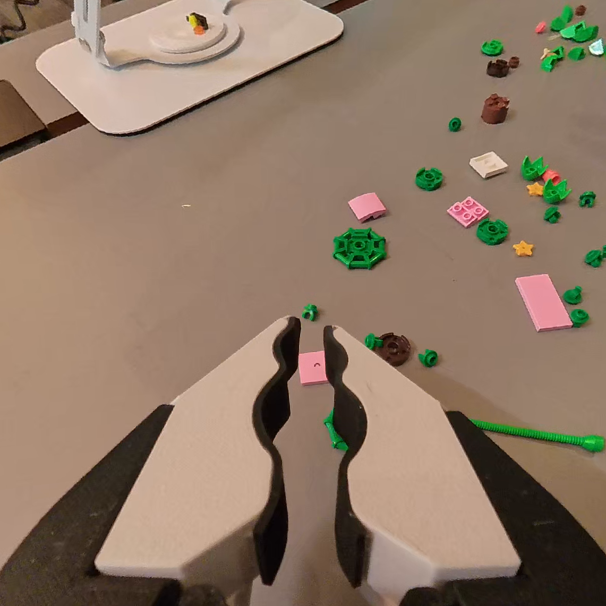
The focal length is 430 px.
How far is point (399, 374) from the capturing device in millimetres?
105

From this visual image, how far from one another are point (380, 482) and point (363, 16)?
0.443 meters

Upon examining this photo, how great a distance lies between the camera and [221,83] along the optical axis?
0.358m

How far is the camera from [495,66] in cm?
33.9

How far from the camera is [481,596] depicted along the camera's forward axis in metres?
0.054

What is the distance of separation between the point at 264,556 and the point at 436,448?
0.039 m

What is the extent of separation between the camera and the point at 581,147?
28.1cm

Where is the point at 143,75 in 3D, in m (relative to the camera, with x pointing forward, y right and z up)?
(0.376, -0.124, 0.173)

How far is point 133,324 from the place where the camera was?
22.4cm

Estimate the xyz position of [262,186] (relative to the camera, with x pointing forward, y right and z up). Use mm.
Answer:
(285, -25, 69)

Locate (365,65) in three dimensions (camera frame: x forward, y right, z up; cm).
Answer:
(36.6, 5.0, 17.9)

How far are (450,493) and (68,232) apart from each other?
271 mm

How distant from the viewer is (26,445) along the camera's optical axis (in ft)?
0.611

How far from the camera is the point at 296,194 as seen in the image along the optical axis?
0.277m

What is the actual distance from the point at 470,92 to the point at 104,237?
269 mm

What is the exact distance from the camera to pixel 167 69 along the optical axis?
1.242ft
